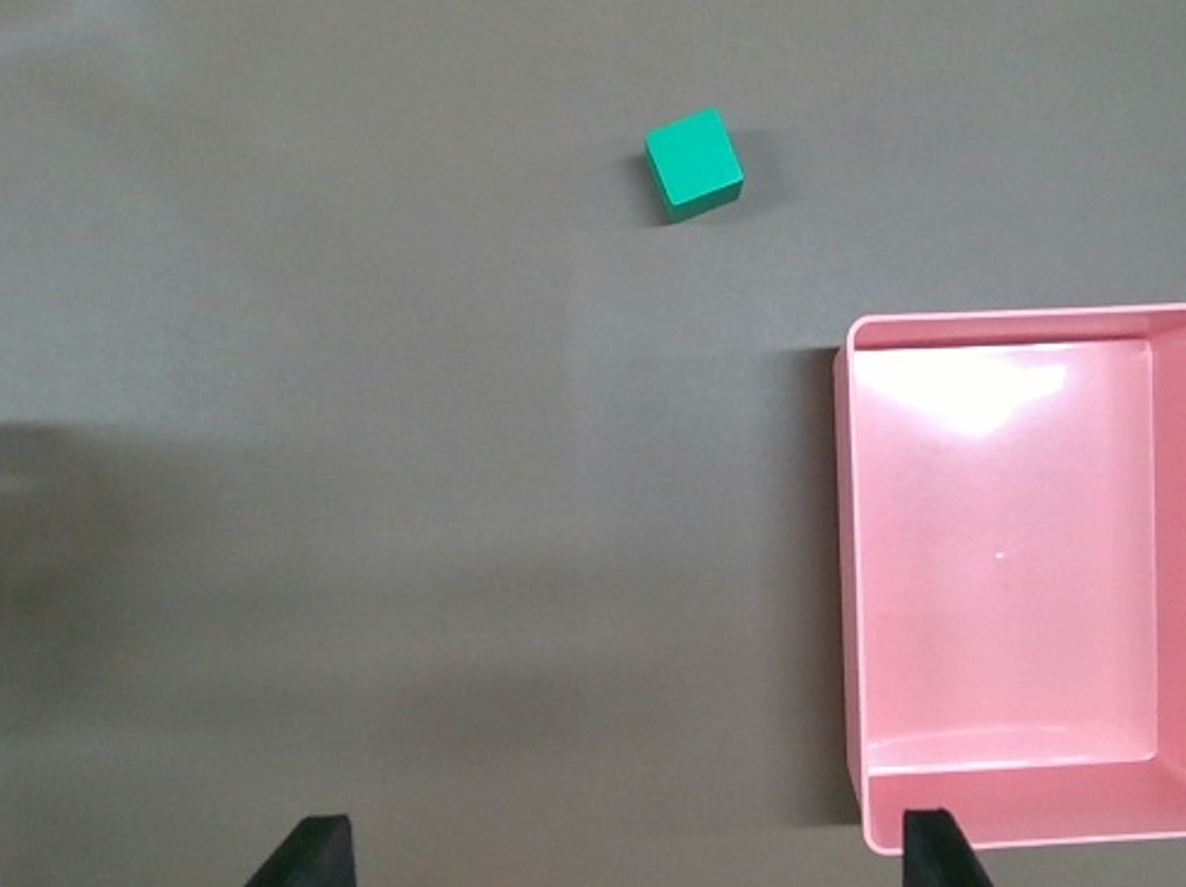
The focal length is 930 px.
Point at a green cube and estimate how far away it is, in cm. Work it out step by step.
Pixel: (694, 159)
Endpoints: (679, 124), (710, 207)
Size in the image = sqrt((710 - 679)^2 + (207 - 124)^2) = 89 px
Real size: about 5.4 cm
Distance from the camera = focal length * real size / size in the image = 930 * 5.4 / 89 = 56.4 cm
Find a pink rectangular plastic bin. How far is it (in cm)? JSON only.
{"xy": [1052, 496], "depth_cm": 64.2}
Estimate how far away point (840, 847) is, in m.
0.66
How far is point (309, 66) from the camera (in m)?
0.61
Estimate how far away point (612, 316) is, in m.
0.63
